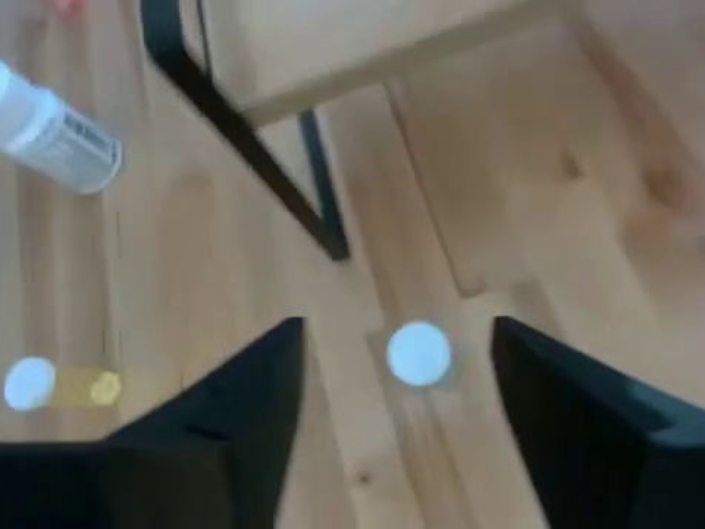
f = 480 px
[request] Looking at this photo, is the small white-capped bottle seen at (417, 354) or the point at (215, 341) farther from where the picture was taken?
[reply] point at (215, 341)
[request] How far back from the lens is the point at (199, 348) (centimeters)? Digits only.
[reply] 29.7
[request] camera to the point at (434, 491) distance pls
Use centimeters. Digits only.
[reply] 23.7
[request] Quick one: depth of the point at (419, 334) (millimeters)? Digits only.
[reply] 198
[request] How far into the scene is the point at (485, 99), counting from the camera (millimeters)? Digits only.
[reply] 291
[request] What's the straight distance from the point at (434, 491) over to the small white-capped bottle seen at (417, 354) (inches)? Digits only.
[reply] 3.5
